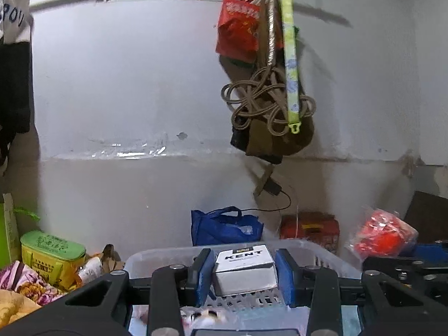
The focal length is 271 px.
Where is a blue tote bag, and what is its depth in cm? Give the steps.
Pixel: (224, 226)
Endpoints: (190, 227), (262, 223)
Size in the image = √((262 − 190)² + (227 − 223)²) = 72 px
Actual size ≈ 27.0 cm
Distance = focal length × actual size / size in the image = 271 × 27.0 / 72 = 101.6 cm
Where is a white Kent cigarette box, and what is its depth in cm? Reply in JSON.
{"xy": [245, 271], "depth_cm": 13.6}
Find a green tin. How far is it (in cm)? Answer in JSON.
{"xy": [50, 252], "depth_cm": 80.6}
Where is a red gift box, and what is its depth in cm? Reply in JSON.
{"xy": [310, 228], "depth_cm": 111.7}
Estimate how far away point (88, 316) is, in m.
0.06
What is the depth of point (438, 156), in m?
1.09
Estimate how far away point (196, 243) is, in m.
0.97
